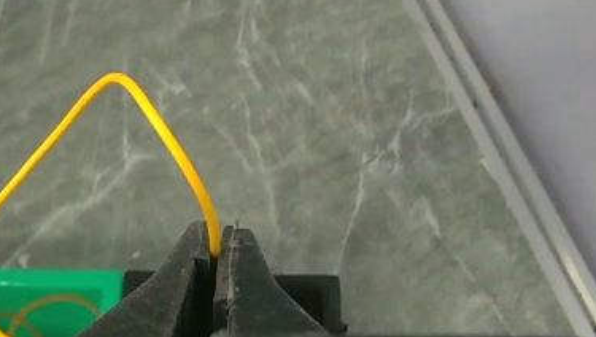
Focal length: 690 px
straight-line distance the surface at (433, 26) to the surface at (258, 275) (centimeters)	52.7
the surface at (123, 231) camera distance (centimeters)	47.7
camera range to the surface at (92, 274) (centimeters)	37.9
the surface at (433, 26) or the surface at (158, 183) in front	surface at (158, 183)
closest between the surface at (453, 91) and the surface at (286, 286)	surface at (286, 286)
